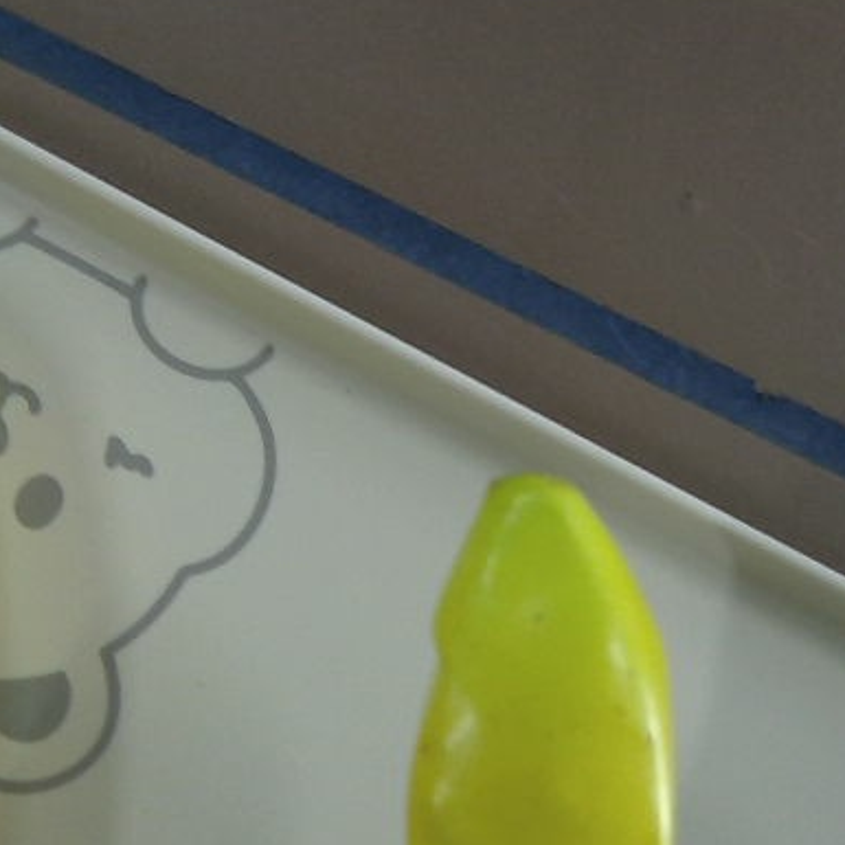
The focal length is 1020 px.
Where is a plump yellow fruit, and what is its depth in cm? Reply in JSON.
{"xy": [543, 793], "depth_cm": 12.8}
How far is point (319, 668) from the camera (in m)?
0.196
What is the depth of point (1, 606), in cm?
19.8
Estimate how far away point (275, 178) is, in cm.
21.2
